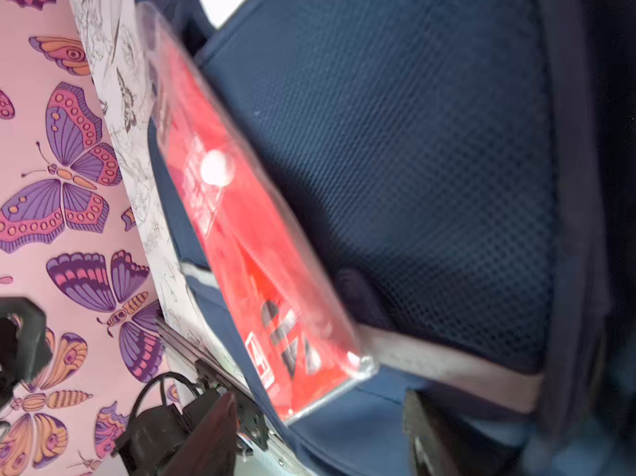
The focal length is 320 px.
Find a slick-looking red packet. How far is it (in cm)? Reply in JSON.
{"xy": [310, 358], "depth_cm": 11.4}
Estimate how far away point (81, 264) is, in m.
0.621
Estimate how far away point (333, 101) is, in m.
0.084
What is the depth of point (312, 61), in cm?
8.4
